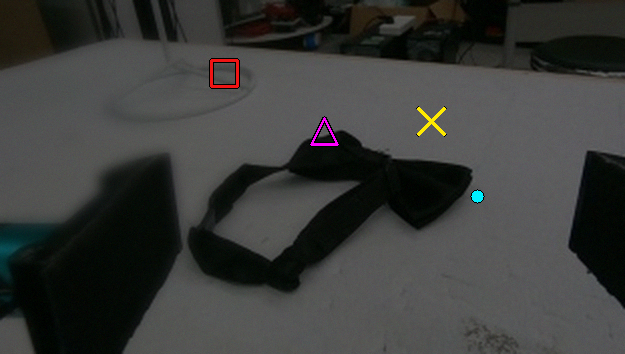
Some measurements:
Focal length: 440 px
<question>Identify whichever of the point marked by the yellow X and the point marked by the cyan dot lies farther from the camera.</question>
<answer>point marked by the yellow X</answer>
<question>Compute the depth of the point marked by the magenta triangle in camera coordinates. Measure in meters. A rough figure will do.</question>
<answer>0.31</answer>
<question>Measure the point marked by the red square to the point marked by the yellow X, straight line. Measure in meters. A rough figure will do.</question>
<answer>0.24</answer>
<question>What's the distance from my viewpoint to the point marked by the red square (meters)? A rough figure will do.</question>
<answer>0.46</answer>
